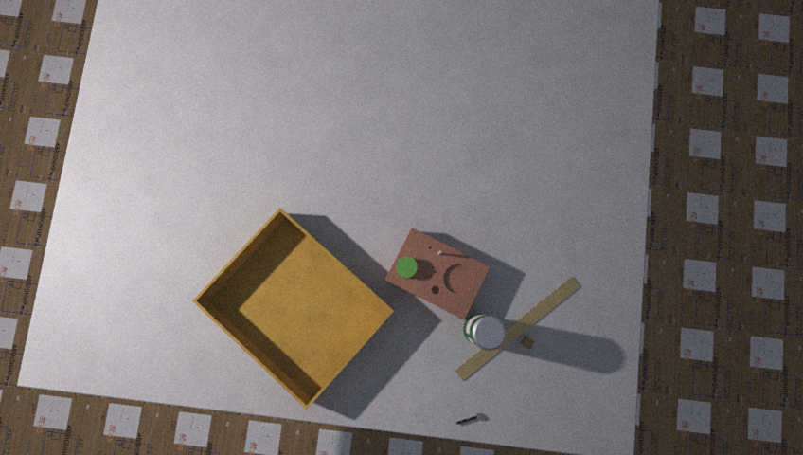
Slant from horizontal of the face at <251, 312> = 0°
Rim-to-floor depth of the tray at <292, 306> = 5.7 centimetres
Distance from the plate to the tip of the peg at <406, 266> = 2.1 centimetres
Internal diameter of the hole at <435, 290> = 1.5 centimetres
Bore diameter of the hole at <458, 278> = 5.1 centimetres
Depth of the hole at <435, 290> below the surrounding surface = 0.9 centimetres
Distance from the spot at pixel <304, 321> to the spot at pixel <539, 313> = 42.4 centimetres
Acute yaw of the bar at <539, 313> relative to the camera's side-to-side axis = 38°
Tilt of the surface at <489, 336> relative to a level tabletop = 0°
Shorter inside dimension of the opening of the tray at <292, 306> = 20.7 centimetres
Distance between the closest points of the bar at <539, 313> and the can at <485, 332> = 0.6 centimetres
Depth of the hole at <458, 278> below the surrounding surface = 0.7 centimetres
